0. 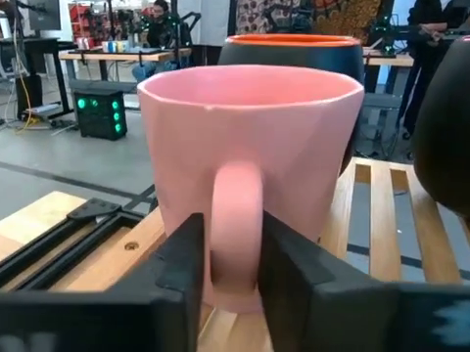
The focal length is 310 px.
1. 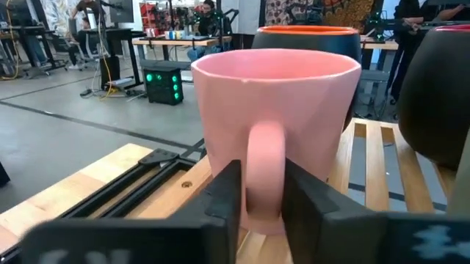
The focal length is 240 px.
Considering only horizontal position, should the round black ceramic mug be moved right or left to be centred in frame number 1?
Left
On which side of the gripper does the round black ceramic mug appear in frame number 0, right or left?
Right
